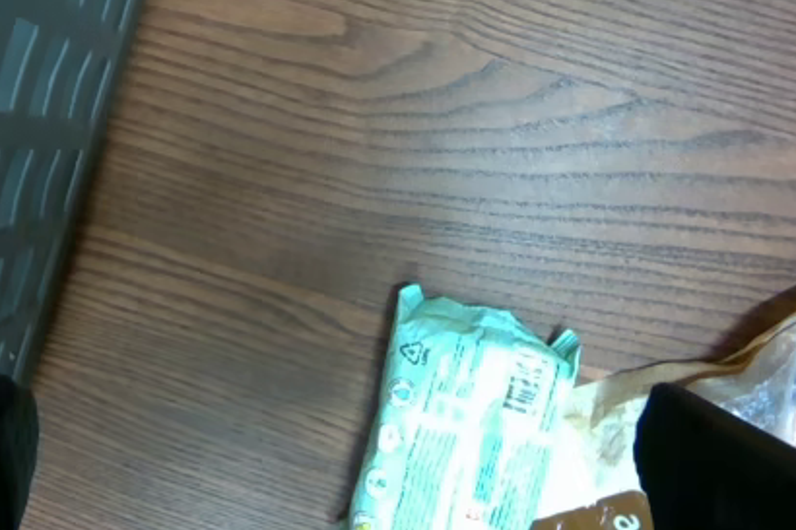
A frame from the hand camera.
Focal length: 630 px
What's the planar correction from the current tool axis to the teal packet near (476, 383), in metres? right by 0.062 metres, then down by 0.112 metres
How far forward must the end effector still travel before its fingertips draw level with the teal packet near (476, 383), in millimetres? 126 millimetres
